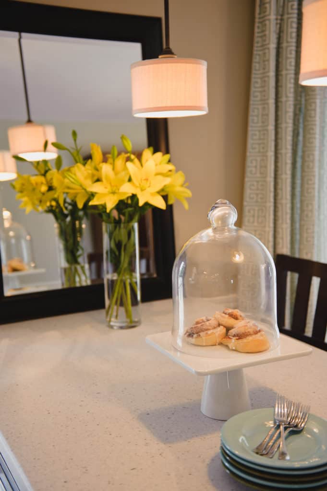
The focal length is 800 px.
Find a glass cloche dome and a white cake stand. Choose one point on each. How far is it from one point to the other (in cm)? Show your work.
Glass cloche dome: at (224, 290), depth ~ 155.3 cm
White cake stand: at (225, 372), depth ~ 145.4 cm
Difference across the image ~ 14.4 cm
Depth difference = 155.3 - 145.4 = 9.9 cm
Total distance = sqrt(difference across the image**2 + depth difference**2) = sqrt(14.4**2 + 9.9**2) = 17.5 cm
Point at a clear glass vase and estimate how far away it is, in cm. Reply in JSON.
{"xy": [121, 274], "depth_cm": 192.6}
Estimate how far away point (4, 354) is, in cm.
179.2
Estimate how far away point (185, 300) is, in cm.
156.9
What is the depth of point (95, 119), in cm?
209.4
